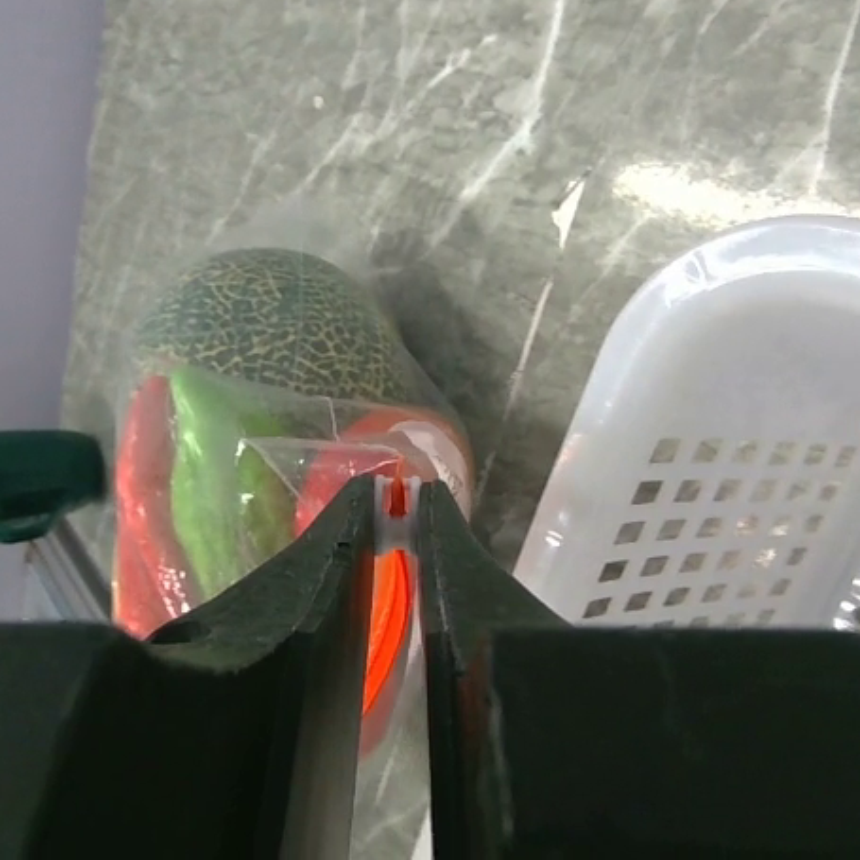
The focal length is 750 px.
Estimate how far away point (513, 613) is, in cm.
8.1
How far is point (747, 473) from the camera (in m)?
0.175
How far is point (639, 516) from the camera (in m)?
0.164
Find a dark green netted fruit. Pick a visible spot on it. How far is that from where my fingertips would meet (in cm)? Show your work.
Where the fingertips would meet: at (396, 495), depth ≈ 14.9 cm
Dark green netted fruit: at (267, 316), depth ≈ 24.7 cm
Forward = object depth - fingertip depth = 24.7 - 14.9 = 9.8 cm
Right of the fingertips ≈ -4.6 cm
Down from the fingertips ≈ -4.7 cm
Distance = sqrt(forward^2 + right^2 + down^2) = sqrt(9.8^2 + (-4.6)^2 + (-4.7)^2) = 11.8 cm
